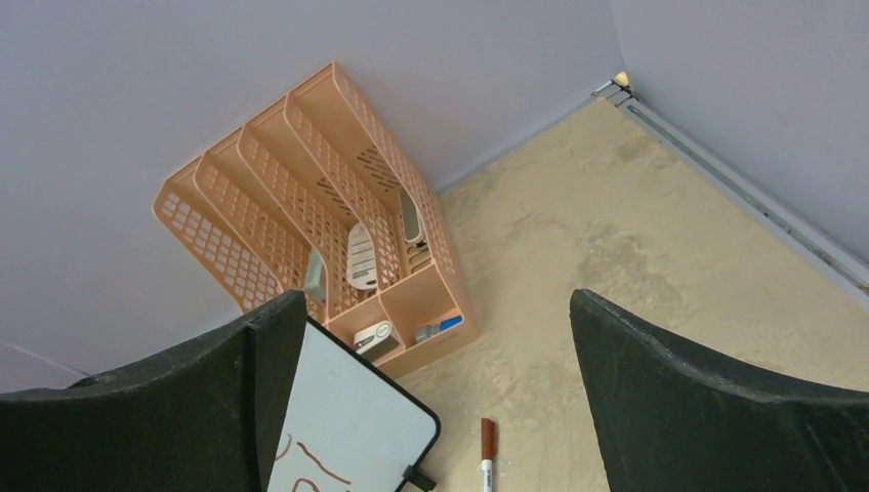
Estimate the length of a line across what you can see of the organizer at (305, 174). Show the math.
Physical size ≈ 41.0 cm
Edge pixels: (239, 128), (416, 367)
Size in the image = √((416 − 239)² + (367 − 128)²) = 297 px
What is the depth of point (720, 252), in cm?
45.5
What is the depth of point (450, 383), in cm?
52.4
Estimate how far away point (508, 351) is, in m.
0.511
